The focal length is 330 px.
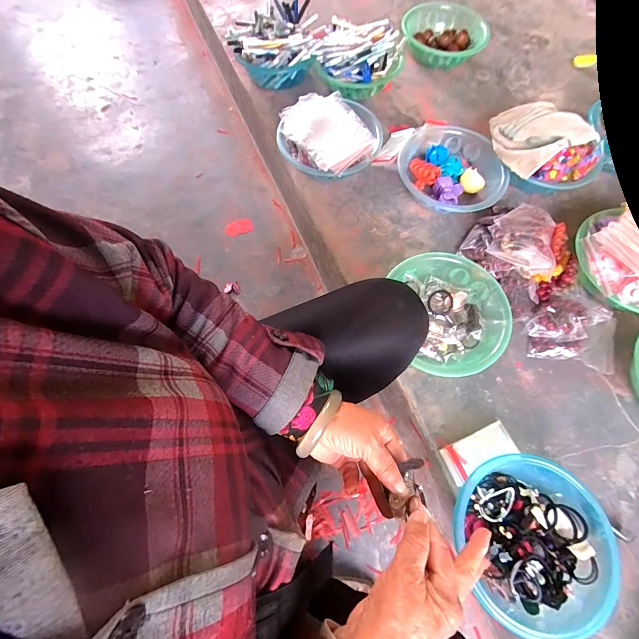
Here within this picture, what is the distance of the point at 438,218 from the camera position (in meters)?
0.757

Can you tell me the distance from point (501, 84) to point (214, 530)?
47.40 inches

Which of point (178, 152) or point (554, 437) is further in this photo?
point (178, 152)

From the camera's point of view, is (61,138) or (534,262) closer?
(534,262)

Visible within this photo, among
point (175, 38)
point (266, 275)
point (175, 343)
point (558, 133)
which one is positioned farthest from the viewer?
point (175, 38)

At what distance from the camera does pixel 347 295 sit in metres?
0.431

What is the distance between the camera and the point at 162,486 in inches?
7.12

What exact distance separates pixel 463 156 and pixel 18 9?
197.0cm

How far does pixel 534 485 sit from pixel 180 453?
596 mm

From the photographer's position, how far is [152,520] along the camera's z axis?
16.8 cm

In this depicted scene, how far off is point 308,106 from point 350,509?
2.865ft

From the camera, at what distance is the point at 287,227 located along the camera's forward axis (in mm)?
971

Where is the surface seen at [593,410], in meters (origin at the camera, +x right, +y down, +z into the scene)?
(0.509, 0.170, 0.620)

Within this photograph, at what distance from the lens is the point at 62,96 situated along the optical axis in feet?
4.020

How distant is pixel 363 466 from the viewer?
1.183 feet

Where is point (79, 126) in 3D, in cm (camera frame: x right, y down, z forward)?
(-83.7, -67.5, 116.5)

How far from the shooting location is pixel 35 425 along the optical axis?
5.36 inches

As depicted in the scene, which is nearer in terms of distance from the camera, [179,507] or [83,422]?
[83,422]

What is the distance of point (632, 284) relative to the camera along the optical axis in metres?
0.603

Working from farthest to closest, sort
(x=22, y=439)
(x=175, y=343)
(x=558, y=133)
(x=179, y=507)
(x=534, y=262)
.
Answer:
(x=558, y=133), (x=534, y=262), (x=175, y=343), (x=179, y=507), (x=22, y=439)

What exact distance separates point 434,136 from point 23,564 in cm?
93.0

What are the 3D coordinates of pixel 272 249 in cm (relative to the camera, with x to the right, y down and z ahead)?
(-13.3, -19.7, 94.4)

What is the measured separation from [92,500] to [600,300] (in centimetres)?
85.3
